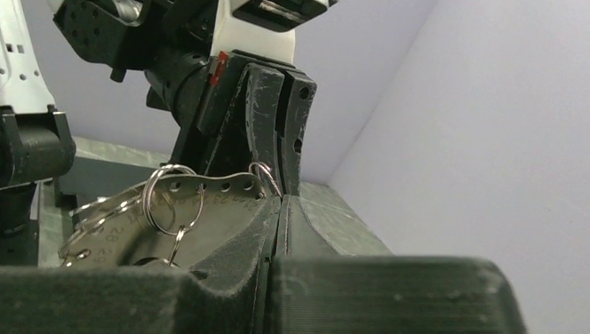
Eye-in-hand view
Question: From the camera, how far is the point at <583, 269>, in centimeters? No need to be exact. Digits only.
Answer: 62

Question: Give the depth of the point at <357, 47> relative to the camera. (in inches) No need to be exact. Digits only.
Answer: 36

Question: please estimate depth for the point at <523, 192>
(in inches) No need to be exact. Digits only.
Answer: 28

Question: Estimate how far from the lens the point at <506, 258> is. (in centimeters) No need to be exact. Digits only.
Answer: 72

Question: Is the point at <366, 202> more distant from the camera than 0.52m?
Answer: yep

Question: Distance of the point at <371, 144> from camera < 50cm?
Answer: nope

